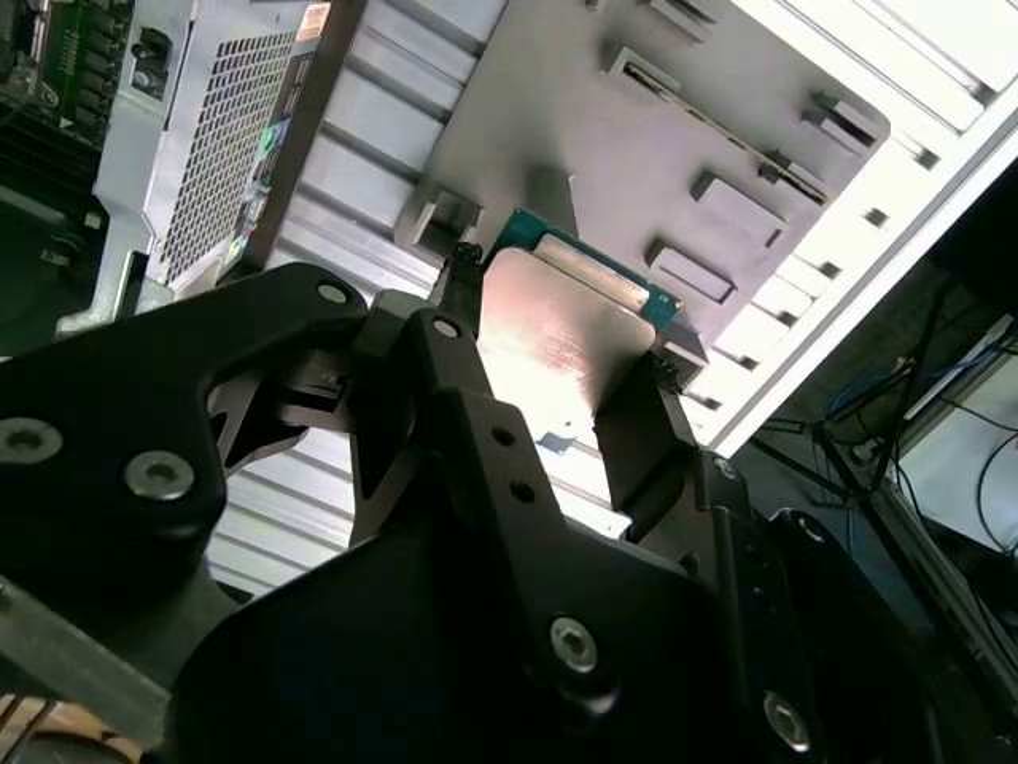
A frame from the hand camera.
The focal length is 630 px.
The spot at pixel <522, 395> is 252 millimeters above the work surface.
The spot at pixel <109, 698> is 347 millimeters above the work surface.
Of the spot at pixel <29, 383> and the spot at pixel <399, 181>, the spot at pixel <29, 383> is higher.
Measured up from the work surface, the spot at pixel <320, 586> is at 337 millimeters.
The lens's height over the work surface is 379 millimeters.
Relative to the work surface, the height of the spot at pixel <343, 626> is 340 millimeters.
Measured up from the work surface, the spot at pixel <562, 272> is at 250 millimeters.
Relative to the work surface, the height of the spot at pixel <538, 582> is 334 millimeters.
